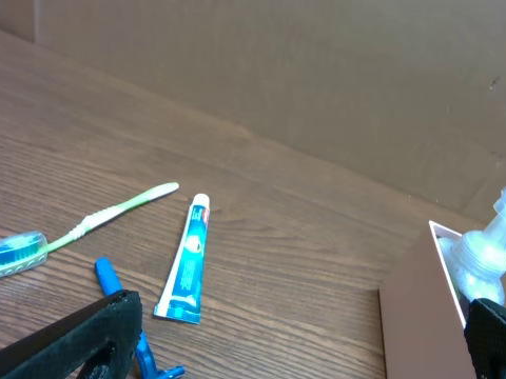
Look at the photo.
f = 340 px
The arm nudges the blue razor @ (105,273) directly toward the toothbrush @ (14,254). In which image direction does the blue razor @ (105,273) move, right or left?
Answer:
left
If the camera image were flipped horizontally, on which side of the toothbrush @ (14,254) would the toothpaste tube @ (178,306) appear, right or left?
Answer:
left
In the camera view, is neither 'the gripper is left of the blue razor @ (105,273)' nor 'the blue razor @ (105,273) is right of the gripper' false?
Answer:
no
